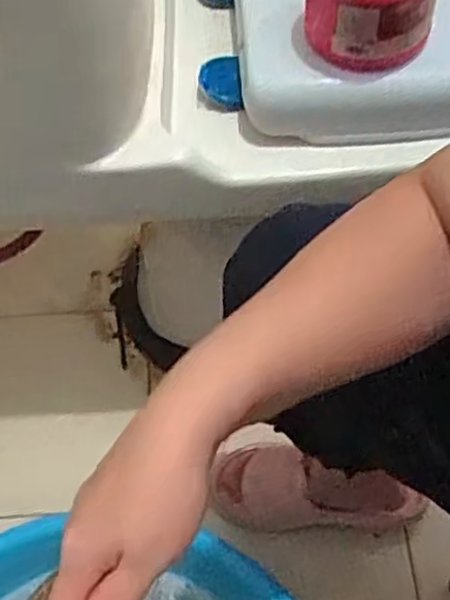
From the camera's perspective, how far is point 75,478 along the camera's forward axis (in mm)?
892

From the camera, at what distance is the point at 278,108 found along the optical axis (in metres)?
0.61

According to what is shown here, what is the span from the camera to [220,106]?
0.68 m

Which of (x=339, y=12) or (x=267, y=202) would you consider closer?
(x=339, y=12)

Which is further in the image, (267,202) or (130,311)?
(130,311)

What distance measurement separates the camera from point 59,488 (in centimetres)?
88.5

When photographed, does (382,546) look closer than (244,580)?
No

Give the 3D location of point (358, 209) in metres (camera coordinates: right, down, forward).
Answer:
(0.074, -0.050, 0.414)

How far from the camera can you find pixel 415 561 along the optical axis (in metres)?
0.83

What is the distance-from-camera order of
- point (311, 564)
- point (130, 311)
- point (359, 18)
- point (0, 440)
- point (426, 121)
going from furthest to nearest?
point (130, 311) → point (0, 440) → point (311, 564) → point (426, 121) → point (359, 18)

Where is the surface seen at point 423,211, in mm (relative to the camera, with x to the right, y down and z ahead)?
(103, -45, 388)

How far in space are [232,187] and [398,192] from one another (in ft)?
0.80

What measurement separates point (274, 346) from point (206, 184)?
0.30 metres

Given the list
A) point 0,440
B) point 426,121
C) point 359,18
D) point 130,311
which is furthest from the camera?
point 130,311

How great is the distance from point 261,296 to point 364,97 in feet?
0.98

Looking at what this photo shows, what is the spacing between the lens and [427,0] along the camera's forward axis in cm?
56.5

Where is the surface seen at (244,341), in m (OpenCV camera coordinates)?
(0.009, 0.021, 0.357)

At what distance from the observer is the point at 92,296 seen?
1054 mm

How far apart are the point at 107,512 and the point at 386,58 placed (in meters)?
0.44

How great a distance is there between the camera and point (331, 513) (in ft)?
2.73

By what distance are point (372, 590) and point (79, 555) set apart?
57.8 cm

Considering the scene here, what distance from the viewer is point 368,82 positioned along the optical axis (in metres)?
0.61

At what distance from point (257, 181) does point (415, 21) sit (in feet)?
0.56
